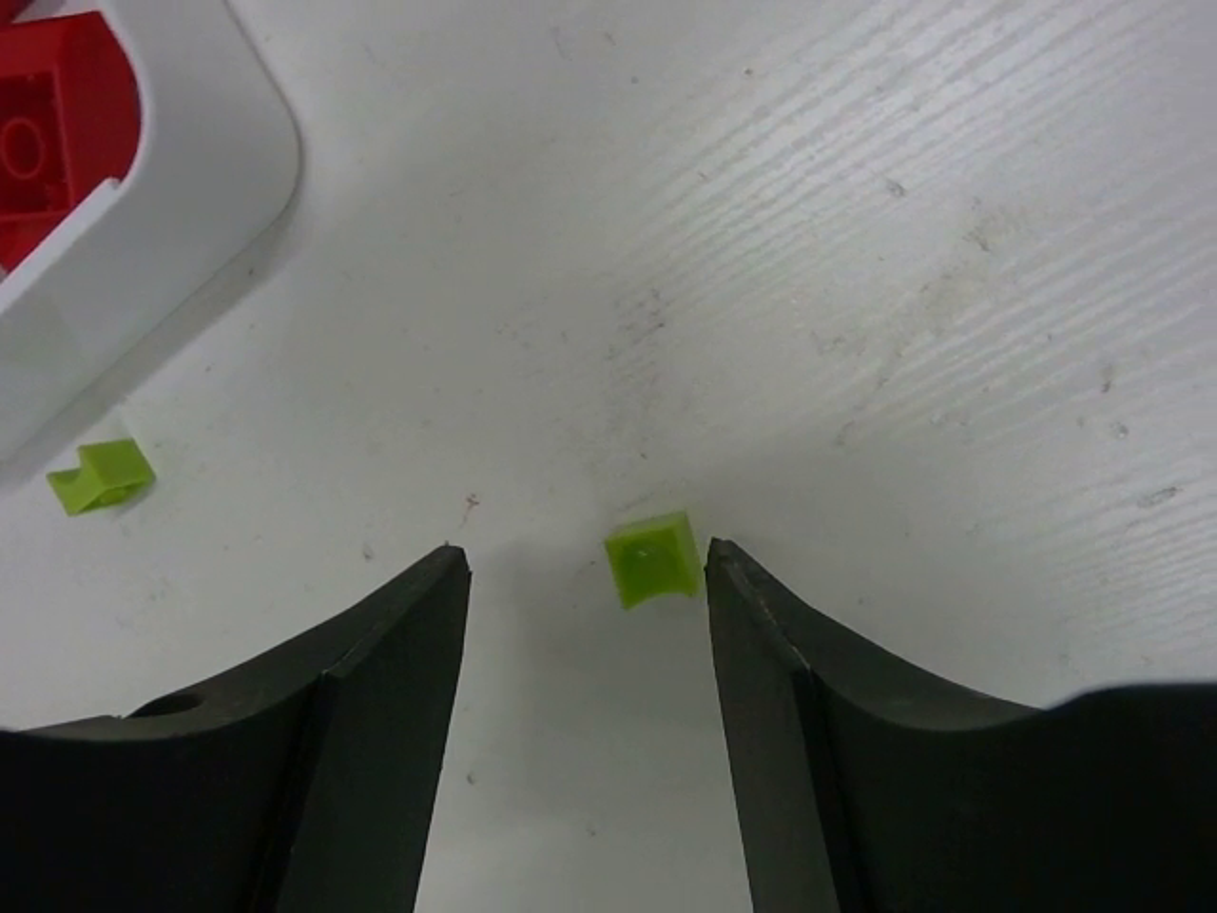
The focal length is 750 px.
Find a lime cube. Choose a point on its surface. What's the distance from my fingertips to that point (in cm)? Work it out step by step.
Where the fingertips would meet: at (585, 559), depth: about 14.9 cm
Lime cube: at (655, 560), depth: about 16.6 cm
Ahead = object depth - fingertip depth = 16.6 - 14.9 = 1.7 cm
Right of the fingertips: about 1.5 cm
Down from the fingertips: about 0.2 cm
Total distance = sqrt(ahead^2 + right^2 + down^2) = sqrt(1.7^2 + 1.5^2 + 0.2^2) = 2.3 cm
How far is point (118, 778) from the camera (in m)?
0.047
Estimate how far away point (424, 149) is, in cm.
16.7
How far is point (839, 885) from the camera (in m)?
0.068
